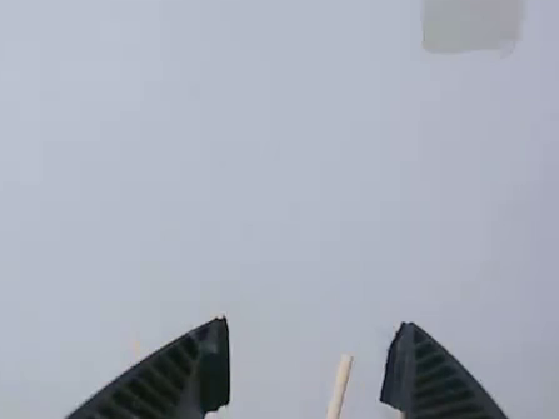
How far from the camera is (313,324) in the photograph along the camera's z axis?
447 millimetres

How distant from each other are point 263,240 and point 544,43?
0.223m

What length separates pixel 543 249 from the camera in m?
0.374

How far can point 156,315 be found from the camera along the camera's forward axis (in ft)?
1.580

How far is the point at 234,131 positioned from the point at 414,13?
141mm

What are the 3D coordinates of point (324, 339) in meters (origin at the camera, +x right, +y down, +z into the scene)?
(0.035, 0.103, 0.449)

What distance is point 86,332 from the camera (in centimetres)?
50.9

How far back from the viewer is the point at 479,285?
0.398 m

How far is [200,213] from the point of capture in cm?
43.4

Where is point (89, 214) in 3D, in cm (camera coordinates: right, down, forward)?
(-15.6, 0.4, 45.8)

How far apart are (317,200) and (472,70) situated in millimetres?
131

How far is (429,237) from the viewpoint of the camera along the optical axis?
1.288 ft

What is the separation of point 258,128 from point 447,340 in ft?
0.674

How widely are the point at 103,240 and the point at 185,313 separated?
0.092 m

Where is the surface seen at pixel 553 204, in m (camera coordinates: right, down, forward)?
(0.169, -0.003, 0.359)

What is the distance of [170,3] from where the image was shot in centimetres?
37.4

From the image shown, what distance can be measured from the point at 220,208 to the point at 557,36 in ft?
0.796

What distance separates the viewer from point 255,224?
1.397ft
